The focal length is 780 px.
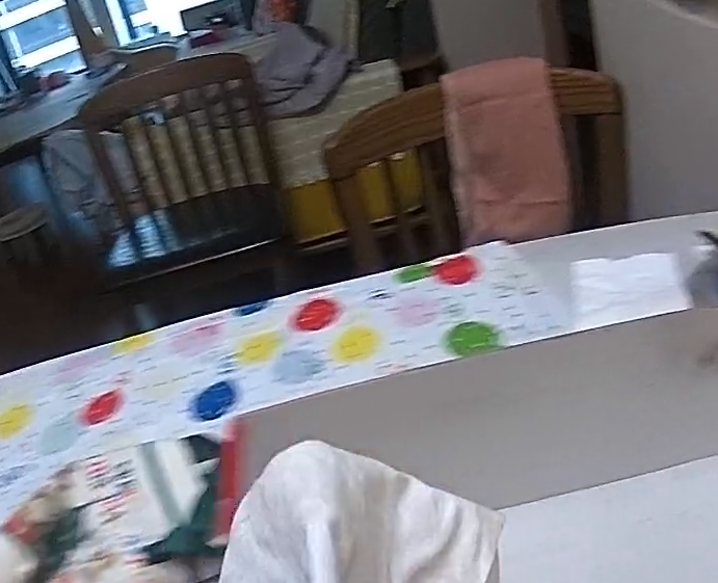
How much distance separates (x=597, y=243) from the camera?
0.651m

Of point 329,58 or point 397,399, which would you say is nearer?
point 397,399

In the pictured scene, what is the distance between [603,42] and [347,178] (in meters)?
0.428

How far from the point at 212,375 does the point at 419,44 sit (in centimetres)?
162.1

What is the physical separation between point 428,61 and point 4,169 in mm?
2297

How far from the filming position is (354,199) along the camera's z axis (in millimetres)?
1046

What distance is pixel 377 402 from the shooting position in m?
0.379

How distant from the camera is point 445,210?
112.4 centimetres

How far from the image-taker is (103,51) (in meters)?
4.348

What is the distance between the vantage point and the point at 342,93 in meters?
1.886

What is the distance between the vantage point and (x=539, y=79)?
3.367 feet

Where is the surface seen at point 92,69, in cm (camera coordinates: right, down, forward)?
(-145.3, -128.2, 403.9)

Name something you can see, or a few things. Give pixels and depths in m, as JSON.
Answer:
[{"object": "patterned cloth", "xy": [106, 538], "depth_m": 0.437}, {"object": "red box", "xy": [667, 382], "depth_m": 0.386}, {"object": "white tissue", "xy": [387, 538], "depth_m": 0.148}]

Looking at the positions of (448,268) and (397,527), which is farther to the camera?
(448,268)

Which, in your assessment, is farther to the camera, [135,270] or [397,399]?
[135,270]

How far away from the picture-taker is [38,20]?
14.545 ft

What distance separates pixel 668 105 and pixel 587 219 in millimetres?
291

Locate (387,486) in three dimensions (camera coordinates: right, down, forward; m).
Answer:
(0.006, 0.039, 0.154)
